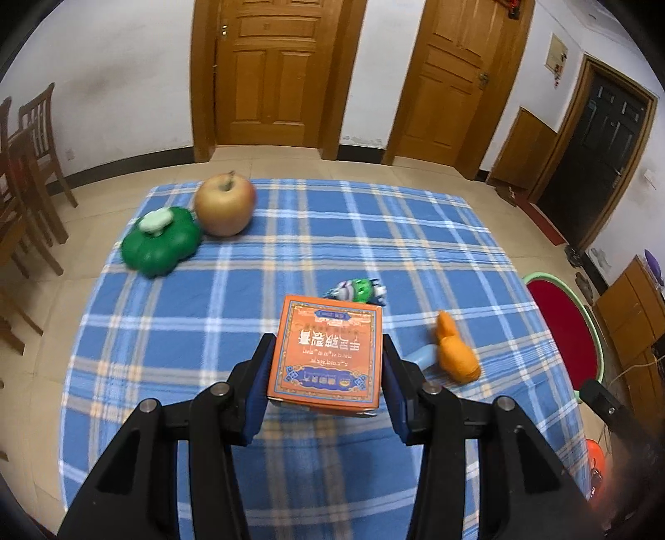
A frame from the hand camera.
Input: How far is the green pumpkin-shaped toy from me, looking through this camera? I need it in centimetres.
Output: 21.4 cm.
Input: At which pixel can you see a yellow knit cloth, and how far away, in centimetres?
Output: I can't see the yellow knit cloth here.
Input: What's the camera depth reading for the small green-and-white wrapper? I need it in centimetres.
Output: 22.2 cm.
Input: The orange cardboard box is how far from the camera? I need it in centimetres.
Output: 10.2 cm.
